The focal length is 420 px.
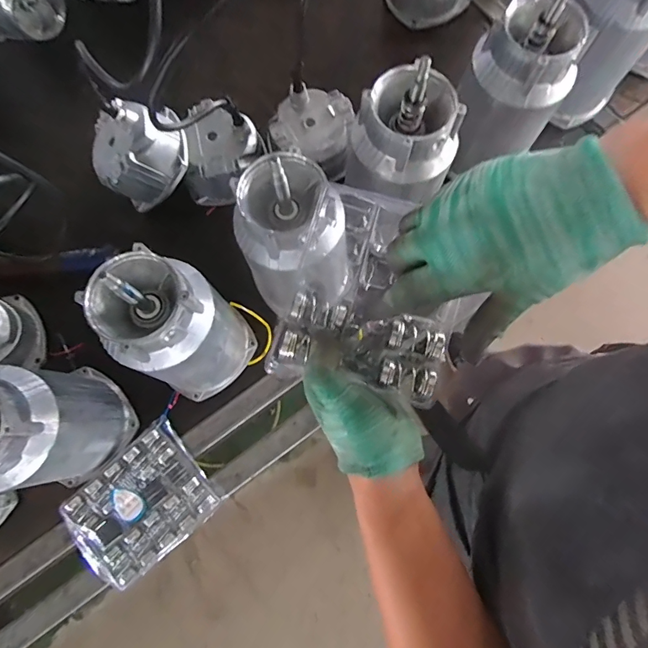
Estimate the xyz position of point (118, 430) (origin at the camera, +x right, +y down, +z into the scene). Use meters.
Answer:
(-0.261, 0.135, 0.536)

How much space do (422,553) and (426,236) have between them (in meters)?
0.228

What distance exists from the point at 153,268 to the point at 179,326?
0.065 meters

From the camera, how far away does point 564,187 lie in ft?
0.761

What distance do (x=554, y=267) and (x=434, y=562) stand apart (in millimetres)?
225

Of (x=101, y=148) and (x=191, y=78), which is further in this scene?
(x=191, y=78)

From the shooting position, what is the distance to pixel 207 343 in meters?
0.435

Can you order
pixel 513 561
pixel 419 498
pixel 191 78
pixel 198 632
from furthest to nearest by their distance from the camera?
pixel 198 632 → pixel 191 78 → pixel 419 498 → pixel 513 561

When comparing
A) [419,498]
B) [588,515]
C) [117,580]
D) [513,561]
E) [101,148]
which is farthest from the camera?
[101,148]

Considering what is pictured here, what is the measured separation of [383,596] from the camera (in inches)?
11.93

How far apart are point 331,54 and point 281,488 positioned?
1.204m

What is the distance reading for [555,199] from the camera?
23.2 centimetres

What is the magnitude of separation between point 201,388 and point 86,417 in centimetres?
13.4

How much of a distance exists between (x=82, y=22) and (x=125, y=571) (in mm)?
880

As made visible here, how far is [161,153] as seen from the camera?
55.9 cm

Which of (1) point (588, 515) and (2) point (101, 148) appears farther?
(2) point (101, 148)

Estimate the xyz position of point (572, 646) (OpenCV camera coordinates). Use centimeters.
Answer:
(11.7, 15.1, 19.8)

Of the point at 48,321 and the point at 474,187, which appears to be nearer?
the point at 474,187

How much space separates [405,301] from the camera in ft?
0.906

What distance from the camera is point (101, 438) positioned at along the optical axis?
19.79 inches

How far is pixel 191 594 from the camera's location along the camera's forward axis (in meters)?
1.229

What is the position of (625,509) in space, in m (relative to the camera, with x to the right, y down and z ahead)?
(0.157, 0.097, 0.220)

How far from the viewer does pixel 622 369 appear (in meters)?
0.284
